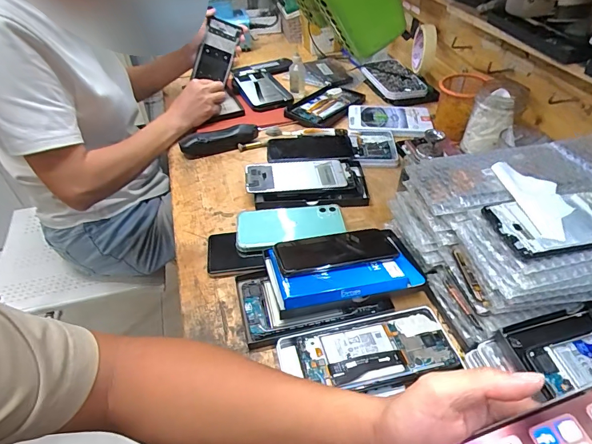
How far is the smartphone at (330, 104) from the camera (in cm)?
81.6
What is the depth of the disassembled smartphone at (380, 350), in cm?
40.8
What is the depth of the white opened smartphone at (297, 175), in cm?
62.5
